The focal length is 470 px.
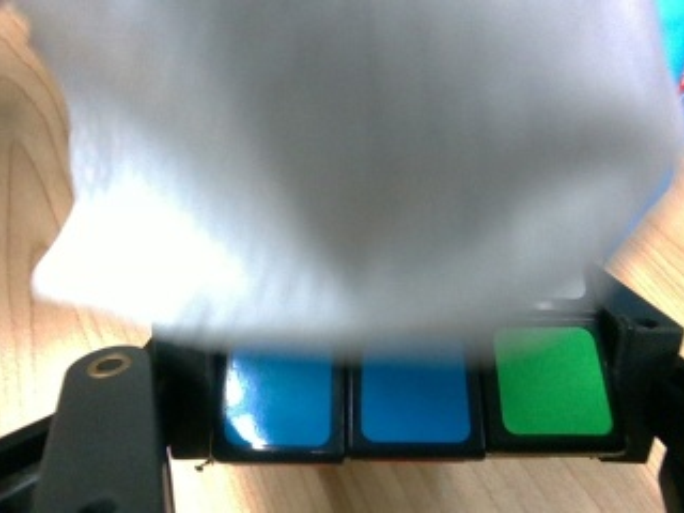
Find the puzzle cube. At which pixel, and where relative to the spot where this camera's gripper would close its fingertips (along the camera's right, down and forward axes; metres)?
(417, 396), offset (0.001, 0.012, -0.050)

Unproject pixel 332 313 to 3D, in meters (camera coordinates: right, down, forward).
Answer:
(-0.001, 0.008, 0.069)

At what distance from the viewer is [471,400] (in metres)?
0.062

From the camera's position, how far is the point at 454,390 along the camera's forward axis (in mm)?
63

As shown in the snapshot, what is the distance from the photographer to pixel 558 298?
0.070 m

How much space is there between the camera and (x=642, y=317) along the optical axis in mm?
66

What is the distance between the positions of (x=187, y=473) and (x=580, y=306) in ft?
0.364

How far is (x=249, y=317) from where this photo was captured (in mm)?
69

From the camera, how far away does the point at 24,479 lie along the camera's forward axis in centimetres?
6.1

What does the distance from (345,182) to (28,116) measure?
17.8cm

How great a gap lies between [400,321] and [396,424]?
14 millimetres

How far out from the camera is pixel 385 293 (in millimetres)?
69

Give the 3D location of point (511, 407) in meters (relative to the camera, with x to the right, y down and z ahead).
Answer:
(0.023, 0.020, 0.062)

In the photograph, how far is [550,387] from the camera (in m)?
0.063
